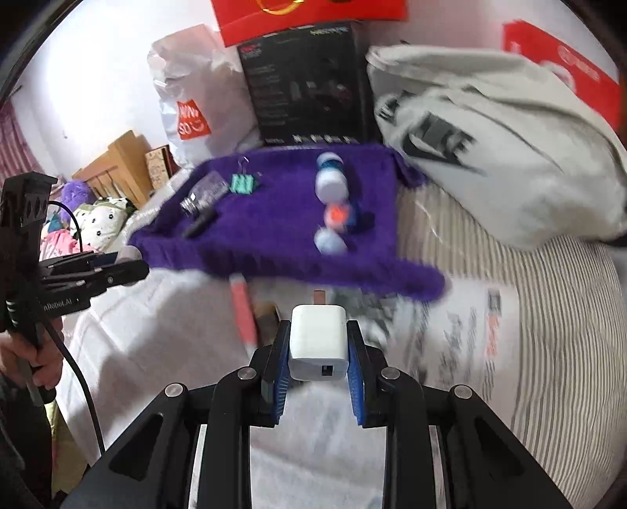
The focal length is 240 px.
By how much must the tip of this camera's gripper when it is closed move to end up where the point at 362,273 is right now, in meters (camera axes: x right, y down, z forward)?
(0.034, -0.030, 0.060)

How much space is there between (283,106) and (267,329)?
37.9cm

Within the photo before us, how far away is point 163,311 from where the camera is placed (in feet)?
0.75

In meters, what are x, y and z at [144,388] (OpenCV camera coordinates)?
(-0.169, 0.119, 0.166)

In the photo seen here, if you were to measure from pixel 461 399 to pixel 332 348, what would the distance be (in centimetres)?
5.7

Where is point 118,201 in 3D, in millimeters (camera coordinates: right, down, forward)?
(-1074, -350, 928)

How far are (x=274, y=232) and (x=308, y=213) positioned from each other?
0.152ft

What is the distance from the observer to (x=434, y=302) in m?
0.19

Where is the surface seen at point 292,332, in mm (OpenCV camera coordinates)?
(-12, 30, 104)

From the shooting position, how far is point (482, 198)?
21.0cm

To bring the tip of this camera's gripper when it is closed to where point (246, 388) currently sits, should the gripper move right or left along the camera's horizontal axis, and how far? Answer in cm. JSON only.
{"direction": "left", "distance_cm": 2.5}

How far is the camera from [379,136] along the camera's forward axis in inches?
15.34

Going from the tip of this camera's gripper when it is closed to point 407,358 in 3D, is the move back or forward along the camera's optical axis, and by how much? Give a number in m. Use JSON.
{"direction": "forward", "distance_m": 0.036}

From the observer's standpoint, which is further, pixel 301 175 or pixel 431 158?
pixel 301 175

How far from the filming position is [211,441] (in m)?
0.04

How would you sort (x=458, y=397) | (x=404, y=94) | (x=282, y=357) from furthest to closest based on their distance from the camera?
(x=404, y=94) > (x=282, y=357) > (x=458, y=397)

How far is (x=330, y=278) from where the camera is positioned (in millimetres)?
206

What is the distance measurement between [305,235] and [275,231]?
0.04 metres

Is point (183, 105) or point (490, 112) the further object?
point (183, 105)

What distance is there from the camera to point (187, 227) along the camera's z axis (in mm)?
291

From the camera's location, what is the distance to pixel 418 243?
0.771 feet

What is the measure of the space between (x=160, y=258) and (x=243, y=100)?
0.33 m

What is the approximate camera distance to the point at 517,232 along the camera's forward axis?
189 mm

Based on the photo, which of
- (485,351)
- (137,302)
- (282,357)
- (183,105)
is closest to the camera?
(282,357)

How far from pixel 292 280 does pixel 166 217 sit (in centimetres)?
24.0

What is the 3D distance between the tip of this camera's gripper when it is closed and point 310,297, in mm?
86

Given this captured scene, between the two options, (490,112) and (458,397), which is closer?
(458,397)
